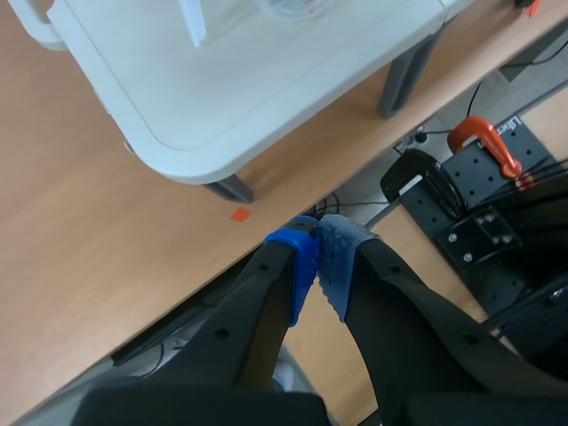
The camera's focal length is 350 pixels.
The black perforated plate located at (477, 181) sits 0.456 meters from the camera.
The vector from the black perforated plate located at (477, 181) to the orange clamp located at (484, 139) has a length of 0.055 meters.
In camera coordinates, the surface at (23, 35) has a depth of 0.580 meters.
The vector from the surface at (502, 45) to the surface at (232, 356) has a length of 0.597 meters.
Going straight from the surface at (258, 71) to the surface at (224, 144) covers 0.067 meters.
